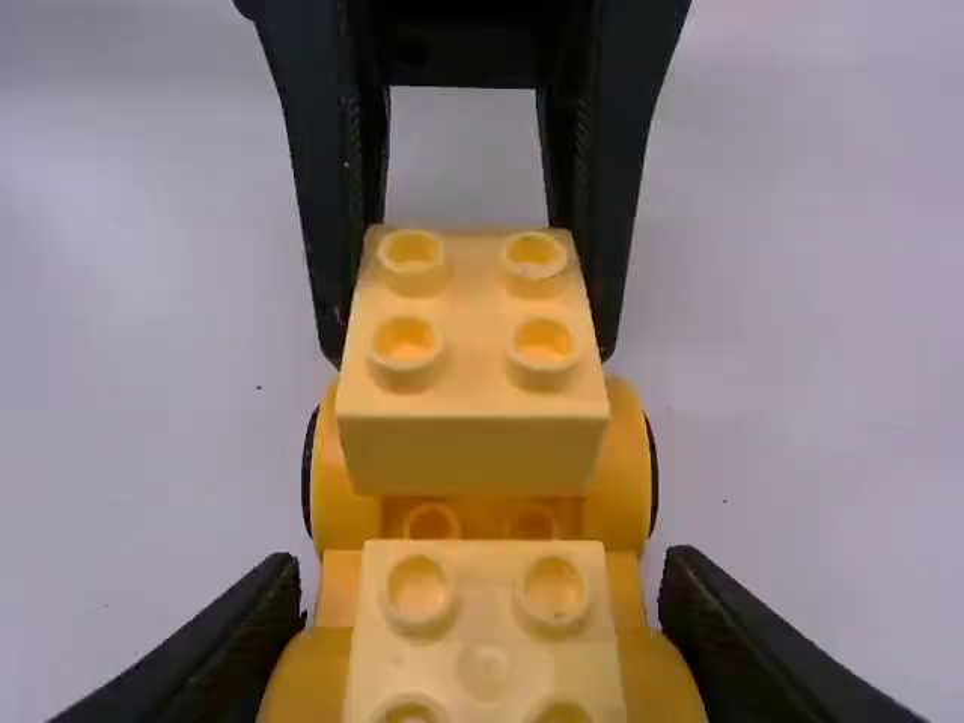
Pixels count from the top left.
If I want a cropped picture showing the yellow block located at (473,390) without the dark wheel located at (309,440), should I cut from the right or left side?
a. left
b. right
a
If you cut the photo vertically between the fixed block located at (476,631) and the dark wheel, would the dark wheel be on the left-hand piece?
a. yes
b. no
a
If the picture loses rows of pixels from its top, does the fixed block located at (476,631) outlast the dark wheel?
a. no
b. yes
b
